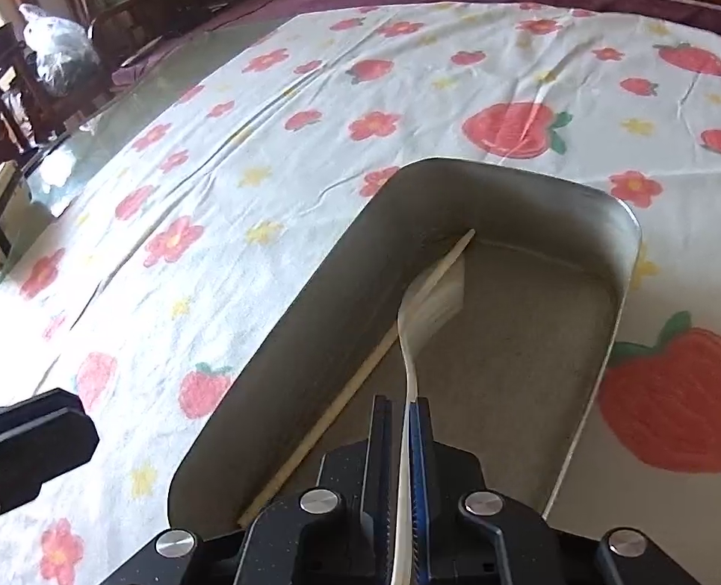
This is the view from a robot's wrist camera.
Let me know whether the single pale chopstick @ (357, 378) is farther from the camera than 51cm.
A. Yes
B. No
B.
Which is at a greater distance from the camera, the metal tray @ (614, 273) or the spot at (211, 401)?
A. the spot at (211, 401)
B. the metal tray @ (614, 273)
A.
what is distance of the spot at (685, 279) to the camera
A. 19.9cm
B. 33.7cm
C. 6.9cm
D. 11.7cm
A.
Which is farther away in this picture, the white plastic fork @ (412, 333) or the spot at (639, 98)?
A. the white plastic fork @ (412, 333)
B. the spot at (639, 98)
B.
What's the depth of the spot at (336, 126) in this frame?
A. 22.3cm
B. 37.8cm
B.
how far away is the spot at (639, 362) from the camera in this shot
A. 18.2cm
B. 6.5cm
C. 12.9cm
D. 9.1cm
A.
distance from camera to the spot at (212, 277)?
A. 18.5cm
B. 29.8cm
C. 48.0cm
B.
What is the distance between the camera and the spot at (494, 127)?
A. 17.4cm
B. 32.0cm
B.
